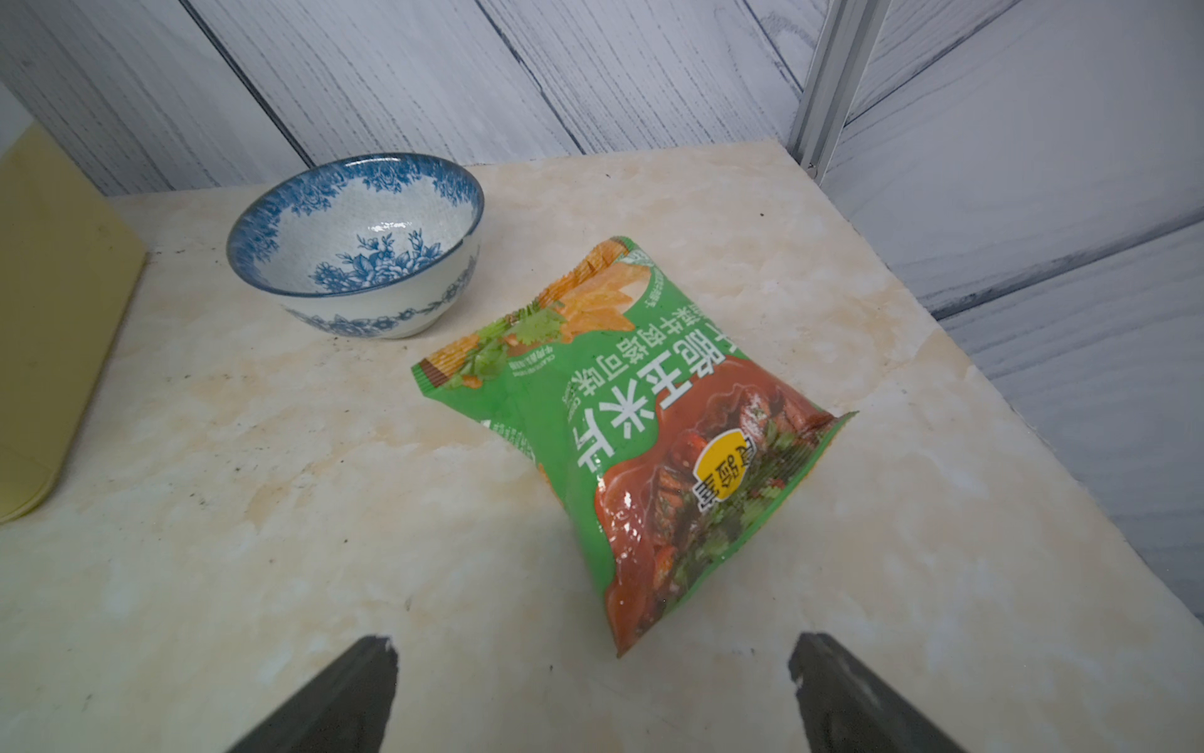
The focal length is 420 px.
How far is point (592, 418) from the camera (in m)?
0.136
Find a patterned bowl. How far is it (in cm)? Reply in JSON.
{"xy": [357, 241], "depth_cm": 24.7}
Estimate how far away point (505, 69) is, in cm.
32.2
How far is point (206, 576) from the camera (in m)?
0.161
